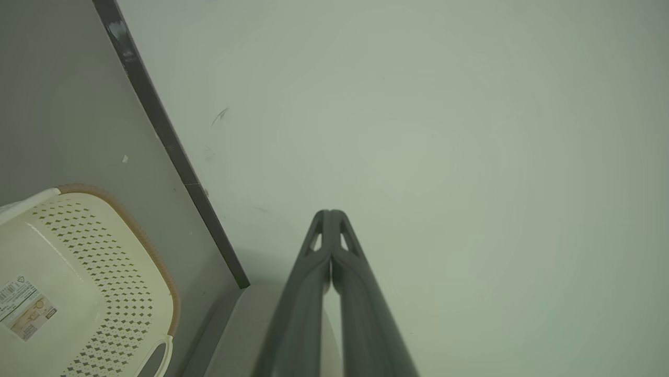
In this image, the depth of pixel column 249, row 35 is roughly 18.5 inches.
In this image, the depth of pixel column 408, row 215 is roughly 25.0 inches.
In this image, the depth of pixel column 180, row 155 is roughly 24.3 inches.
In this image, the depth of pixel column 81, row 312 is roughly 15.5 inches.
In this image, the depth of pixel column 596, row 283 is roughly 25.7 inches.
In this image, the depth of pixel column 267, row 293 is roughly 26.7 inches.
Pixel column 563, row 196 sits 21.4 inches from the camera.
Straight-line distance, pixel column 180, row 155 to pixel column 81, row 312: 14.2 inches.
